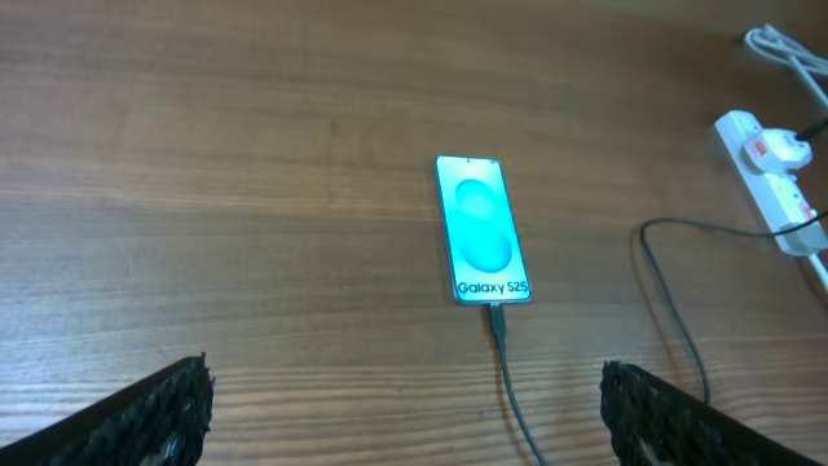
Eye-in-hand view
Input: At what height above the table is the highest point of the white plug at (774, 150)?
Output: 5.9 centimetres
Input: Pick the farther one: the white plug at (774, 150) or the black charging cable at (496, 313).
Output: the white plug
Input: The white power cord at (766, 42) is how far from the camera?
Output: 73.6 centimetres
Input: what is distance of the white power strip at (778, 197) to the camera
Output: 50.8 centimetres
